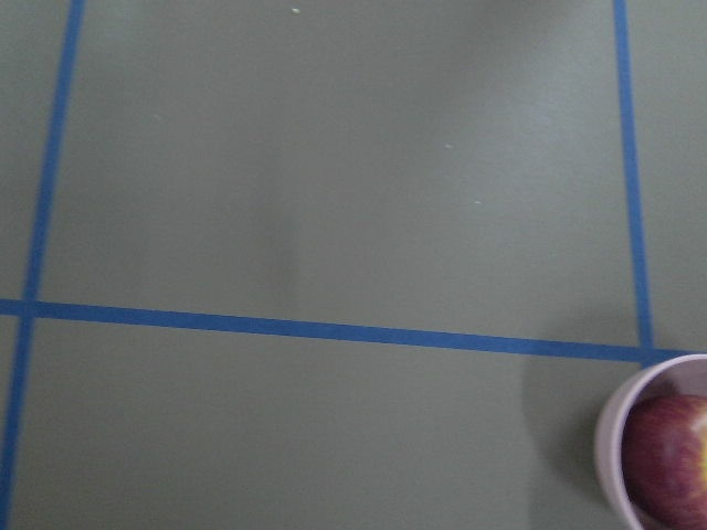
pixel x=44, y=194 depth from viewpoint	320 mm
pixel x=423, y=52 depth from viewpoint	346 mm
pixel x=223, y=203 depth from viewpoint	320 mm
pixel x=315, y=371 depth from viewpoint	308 mm
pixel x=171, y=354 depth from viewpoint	307 mm
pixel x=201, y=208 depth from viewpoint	319 mm
